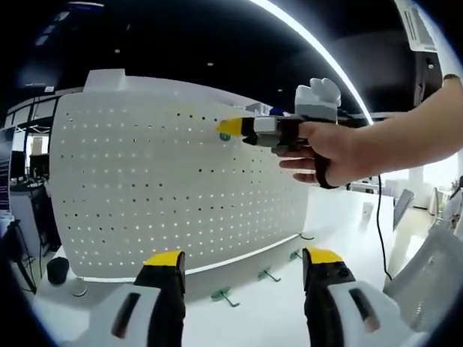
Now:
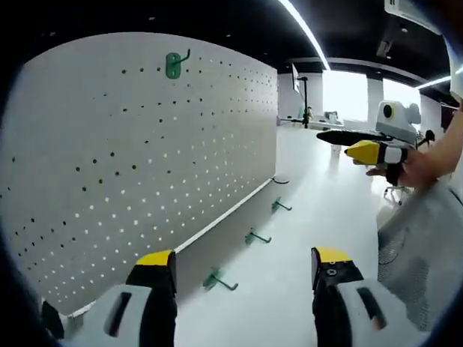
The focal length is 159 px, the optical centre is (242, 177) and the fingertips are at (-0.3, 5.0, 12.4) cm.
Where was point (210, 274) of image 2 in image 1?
[220, 290]
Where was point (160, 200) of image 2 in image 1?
[188, 228]
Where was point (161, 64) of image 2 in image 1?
[217, 128]
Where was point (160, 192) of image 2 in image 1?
[190, 223]
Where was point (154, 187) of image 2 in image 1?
[186, 217]
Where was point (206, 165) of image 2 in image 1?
[232, 211]
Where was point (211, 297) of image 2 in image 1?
[214, 307]
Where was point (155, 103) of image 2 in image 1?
[208, 157]
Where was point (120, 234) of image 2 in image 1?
[149, 241]
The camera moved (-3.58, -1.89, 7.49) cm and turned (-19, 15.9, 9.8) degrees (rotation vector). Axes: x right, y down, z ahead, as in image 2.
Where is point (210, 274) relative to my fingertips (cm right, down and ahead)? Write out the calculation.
Match in image 1: (220, 290)
Lens distortion: too large to triangulate
Estimated depth ~ 20.8 cm
Right of the camera ~ -4.8 cm
Down from the camera ~ 15.0 cm
From the fingertips = (right, down, depth) - fingertips = (-4.8, 15.0, 20.8) - (-0.3, 5.0, 12.4) = (-4.5, 10.0, 8.4) cm
Would closing now pinch that exact spot? no
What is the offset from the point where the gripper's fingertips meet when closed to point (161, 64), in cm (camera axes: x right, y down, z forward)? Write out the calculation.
Match in image 1: (217, 128)
Lens distortion: too large to triangulate
Estimated depth ~ 15.8 cm
Right of the camera ~ -11.3 cm
Down from the camera ~ -15.8 cm
From the fingertips = (right, down, depth) - fingertips = (-11.3, -15.8, 15.8) - (-0.3, 5.0, 12.4) = (-11.0, -20.8, 3.4) cm
Would closing now pinch that exact spot? no
